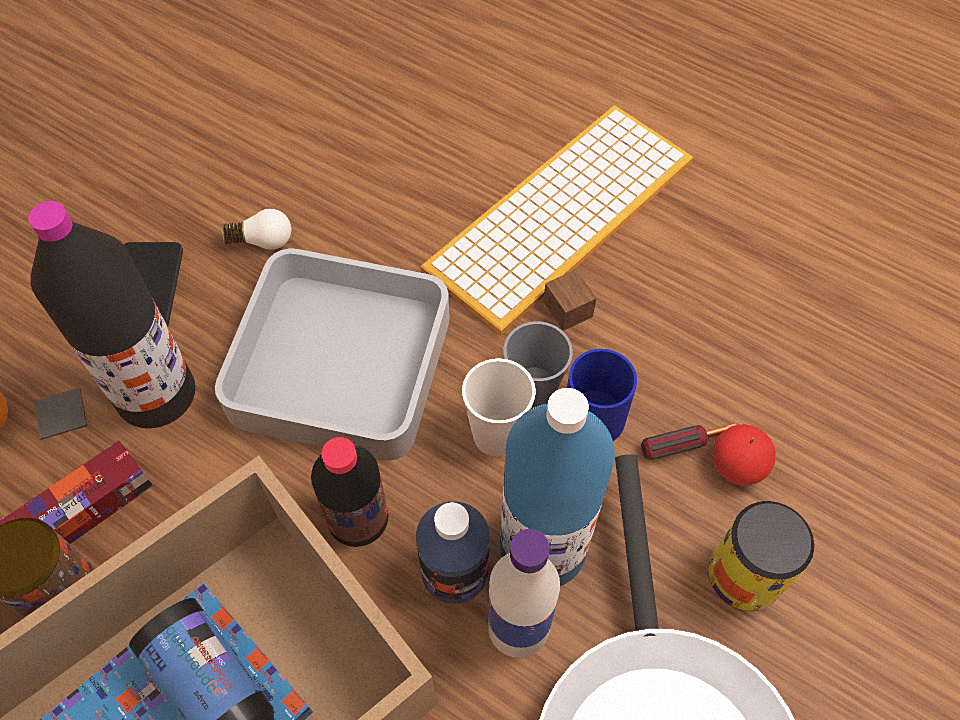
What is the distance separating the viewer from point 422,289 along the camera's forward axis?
1105 mm

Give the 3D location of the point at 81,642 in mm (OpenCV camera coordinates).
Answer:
(-369, 262, 898)

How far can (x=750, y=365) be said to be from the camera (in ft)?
3.573

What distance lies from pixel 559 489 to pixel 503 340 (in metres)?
0.374

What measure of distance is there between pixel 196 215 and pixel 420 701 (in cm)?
66.2

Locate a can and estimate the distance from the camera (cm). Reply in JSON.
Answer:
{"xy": [760, 555], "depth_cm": 86.5}

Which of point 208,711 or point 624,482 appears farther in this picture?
point 624,482

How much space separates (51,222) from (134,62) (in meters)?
0.616

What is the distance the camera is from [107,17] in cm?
136.9

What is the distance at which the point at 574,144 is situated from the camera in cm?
123.0

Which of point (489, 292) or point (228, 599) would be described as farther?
point (489, 292)

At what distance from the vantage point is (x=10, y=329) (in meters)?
1.110

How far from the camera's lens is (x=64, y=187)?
1.215m

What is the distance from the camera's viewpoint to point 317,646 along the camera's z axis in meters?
0.929

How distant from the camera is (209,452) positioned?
3.391ft

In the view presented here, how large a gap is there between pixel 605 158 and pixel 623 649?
2.011ft

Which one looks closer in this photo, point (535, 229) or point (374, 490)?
point (374, 490)

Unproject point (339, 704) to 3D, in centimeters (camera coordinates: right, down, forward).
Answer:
(-13.1, 32.1, 90.2)

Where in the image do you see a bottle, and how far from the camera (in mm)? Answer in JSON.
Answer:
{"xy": [523, 596], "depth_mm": 788}
